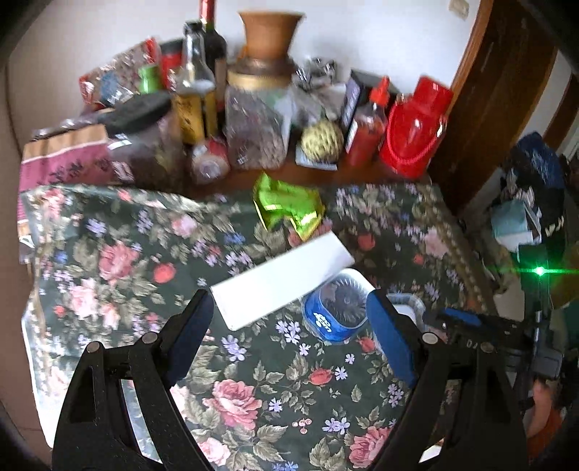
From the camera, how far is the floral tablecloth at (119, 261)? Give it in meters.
That's 0.225 m.

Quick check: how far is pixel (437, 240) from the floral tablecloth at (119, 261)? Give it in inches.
It's about 18.5 in.

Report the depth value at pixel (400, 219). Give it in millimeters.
Pixel (400, 219) sits about 322 mm away.

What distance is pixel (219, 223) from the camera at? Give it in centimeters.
Looks like 27.8 cm.

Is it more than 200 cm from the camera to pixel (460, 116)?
No.

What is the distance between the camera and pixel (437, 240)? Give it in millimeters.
Somewhere near 308 mm.

